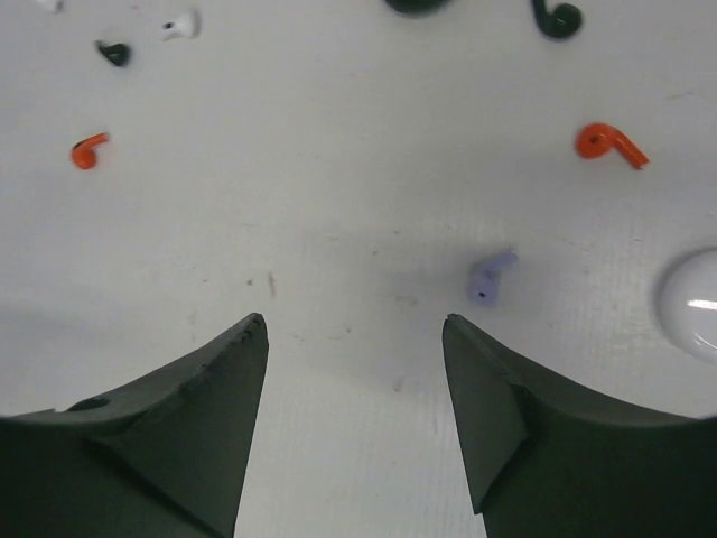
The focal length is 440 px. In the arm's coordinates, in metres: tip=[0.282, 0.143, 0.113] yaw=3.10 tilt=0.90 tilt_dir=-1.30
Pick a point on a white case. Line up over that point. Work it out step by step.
White case: pixel (694, 303)
Spot straight below the gripper: (420, 298)
Offset right in the image ≈ 0.125 m
Offset up in the image ≈ 0.003 m
Image right, in the arm's axes = (cos(yaw), sin(yaw)) = (cos(3.10), sin(3.10)) = (-0.999, 0.042)
Image up, in the arm's axes = (-sin(yaw), cos(yaw)) = (-0.042, -0.999)
Move = offset right × image right + offset up × image up = 0.125 × (-0.999, 0.042) + 0.003 × (-0.042, -0.999) = (-0.125, 0.002) m
Target = tip + move = (0.282, 0.143) + (-0.125, 0.002) = (0.157, 0.145) m
Length of the move = √((-0.125)² + 0.002²) = 0.125 m
Lined up before the move (within 0.02 m)? 0.125 ≥ 0.02, so no
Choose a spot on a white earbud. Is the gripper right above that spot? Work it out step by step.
White earbud: pixel (180, 22)
Spot straight below the gripper: (420, 298)
Offset right in the image ≈ -0.159 m
Offset up in the image ≈ 0.176 m
Image right, in the arm's axes = (cos(yaw), sin(yaw)) = (cos(3.10), sin(3.10)) = (-0.999, 0.042)
Image up, in the arm's axes = (-sin(yaw), cos(yaw)) = (-0.042, -0.999)
Move = offset right × image right + offset up × image up = -0.159 × (-0.999, 0.042) + 0.176 × (-0.042, -0.999) = (0.151, -0.183) m
Target = tip + move = (0.282, 0.143) + (0.151, -0.183) = (0.433, -0.040) m
Length of the move = √(0.151² + (-0.183)²) = 0.237 m
Lined up (within 0.02 m)? 0.237 ≥ 0.02, so no
